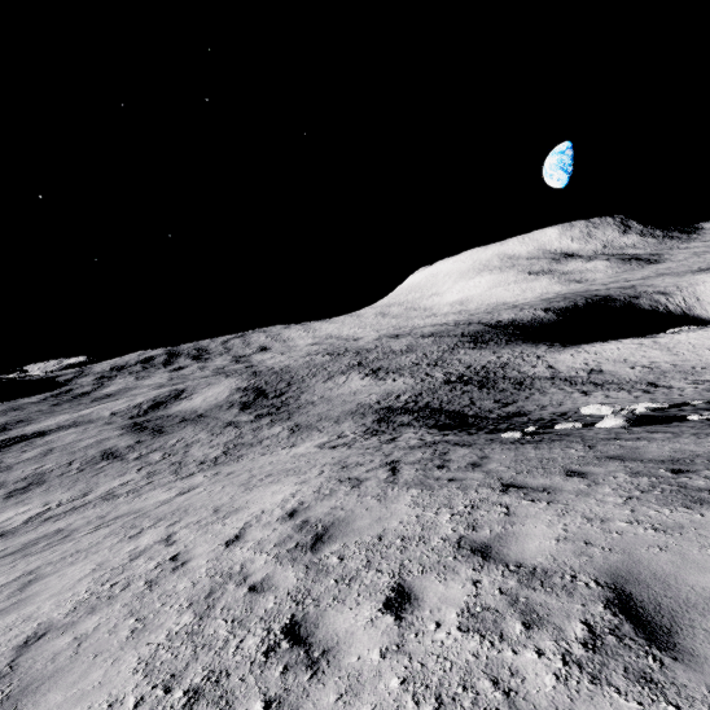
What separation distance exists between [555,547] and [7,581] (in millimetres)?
11430

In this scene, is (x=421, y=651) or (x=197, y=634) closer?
(x=421, y=651)

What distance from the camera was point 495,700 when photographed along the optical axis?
2581 mm

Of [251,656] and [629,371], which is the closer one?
[251,656]

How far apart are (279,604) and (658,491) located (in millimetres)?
4772

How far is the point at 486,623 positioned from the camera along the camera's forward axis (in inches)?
131

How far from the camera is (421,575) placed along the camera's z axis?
4378 millimetres

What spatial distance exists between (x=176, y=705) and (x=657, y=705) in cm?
339

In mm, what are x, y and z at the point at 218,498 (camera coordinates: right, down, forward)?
(-4249, 4477, 12467)

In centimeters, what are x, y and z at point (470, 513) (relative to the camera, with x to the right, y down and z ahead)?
(159, 222, 576)

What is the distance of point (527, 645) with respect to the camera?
2986 millimetres

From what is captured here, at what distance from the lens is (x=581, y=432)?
11787mm

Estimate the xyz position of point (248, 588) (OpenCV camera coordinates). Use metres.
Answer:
(-1.35, 2.96, 5.05)

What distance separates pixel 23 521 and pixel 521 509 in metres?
25.1

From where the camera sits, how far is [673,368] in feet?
116

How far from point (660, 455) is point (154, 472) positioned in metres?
27.8

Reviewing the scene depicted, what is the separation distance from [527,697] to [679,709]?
764 mm

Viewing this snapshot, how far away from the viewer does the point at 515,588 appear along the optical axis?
373 centimetres

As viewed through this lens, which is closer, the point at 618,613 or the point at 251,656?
the point at 618,613

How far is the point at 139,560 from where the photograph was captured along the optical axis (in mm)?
7567

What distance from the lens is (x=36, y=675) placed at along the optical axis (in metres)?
4.19

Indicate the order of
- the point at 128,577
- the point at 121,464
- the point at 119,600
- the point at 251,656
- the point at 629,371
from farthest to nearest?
the point at 629,371
the point at 121,464
the point at 128,577
the point at 119,600
the point at 251,656

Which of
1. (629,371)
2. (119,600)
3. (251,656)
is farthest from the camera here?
(629,371)
